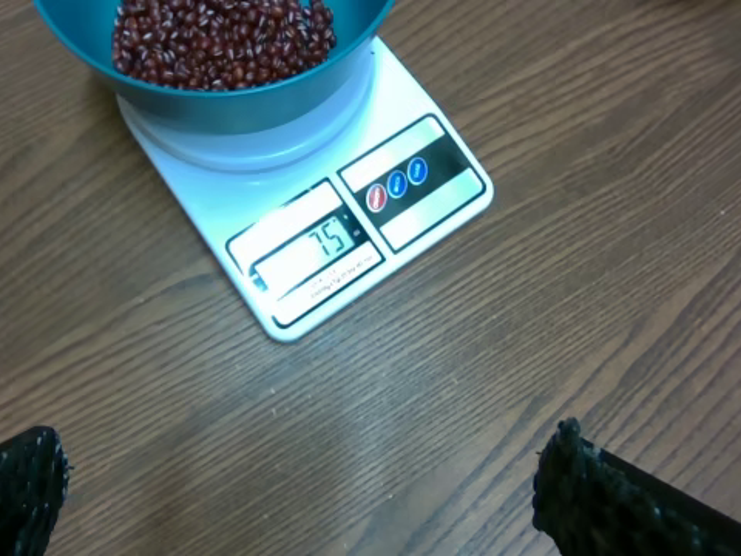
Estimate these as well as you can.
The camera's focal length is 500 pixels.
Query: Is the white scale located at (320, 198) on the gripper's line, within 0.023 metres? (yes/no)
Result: yes
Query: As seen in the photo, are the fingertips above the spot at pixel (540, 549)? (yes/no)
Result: yes
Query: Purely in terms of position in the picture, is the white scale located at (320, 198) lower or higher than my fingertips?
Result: higher
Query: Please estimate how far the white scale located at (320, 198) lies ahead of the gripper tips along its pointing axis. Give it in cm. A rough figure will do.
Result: about 19 centimetres
